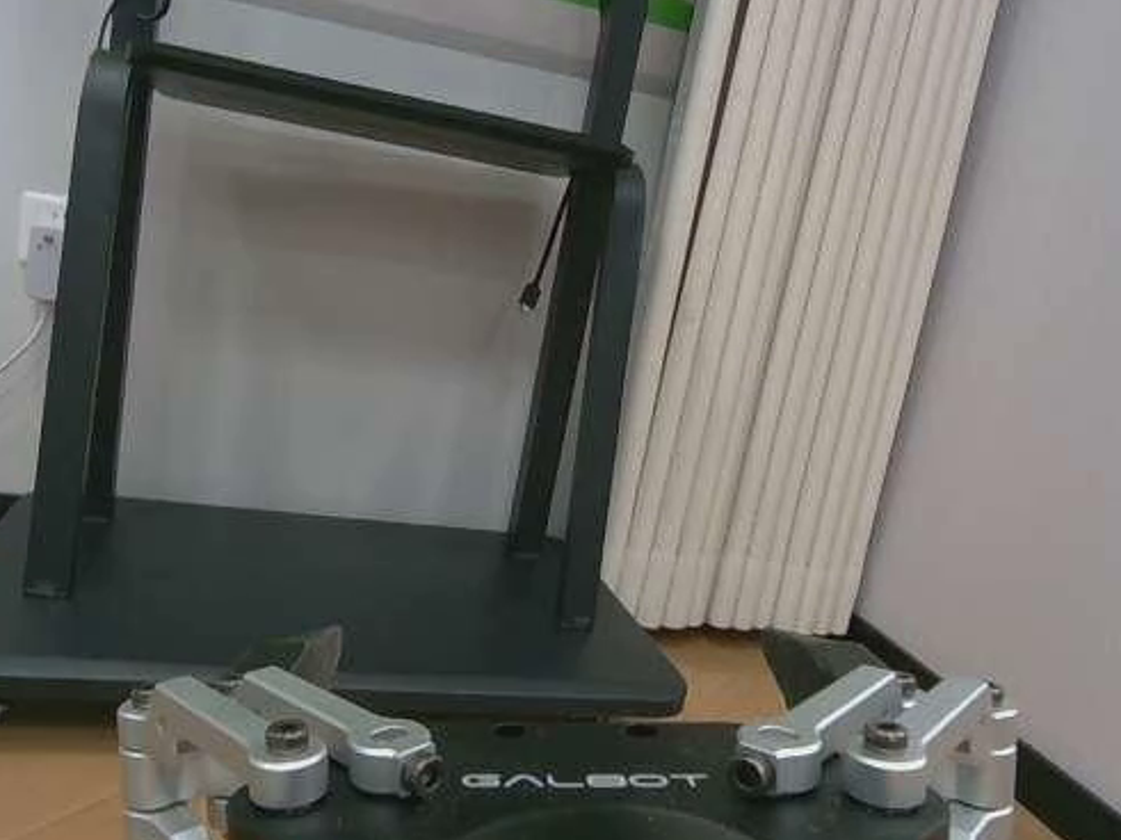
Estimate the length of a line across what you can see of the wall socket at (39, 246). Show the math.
Physical span ≈ 12.5 cm
Endpoints: (35, 300), (44, 193)
Span in the image = √((44 − 35)² + (300 − 193)²) = 107 px
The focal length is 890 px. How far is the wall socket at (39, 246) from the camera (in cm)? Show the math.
Depth = focal length × physical span ÷ span in the image = 890 × 12.5 ÷ 107 = 104.0 cm
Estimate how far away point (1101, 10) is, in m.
0.953
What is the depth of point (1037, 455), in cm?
99.2
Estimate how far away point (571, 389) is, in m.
1.078
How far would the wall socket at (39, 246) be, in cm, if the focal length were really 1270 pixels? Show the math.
Depth = focal length × physical span ÷ span in the image = 1270 × 12.5 ÷ 107 = 148.4 cm
